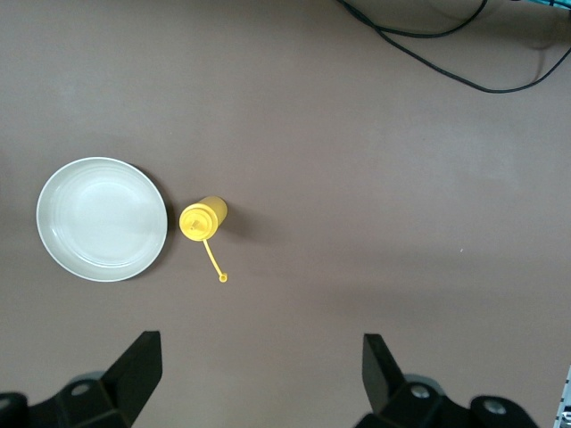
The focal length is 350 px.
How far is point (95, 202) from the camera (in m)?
0.549
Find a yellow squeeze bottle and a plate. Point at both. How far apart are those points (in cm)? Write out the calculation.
Yellow squeeze bottle: at (201, 218), depth: about 41.9 cm
Plate: at (102, 222), depth: about 55.5 cm
Gap in the image plane: about 19.5 cm
Depth gap = 55.5 - 41.9 = 13.6 cm
Straight-line distance = sqrt(gap in the image plane^2 + depth gap^2) = sqrt(19.5^2 + 13.6^2) = 23.8 cm
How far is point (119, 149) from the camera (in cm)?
54.5
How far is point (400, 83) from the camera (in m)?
0.560
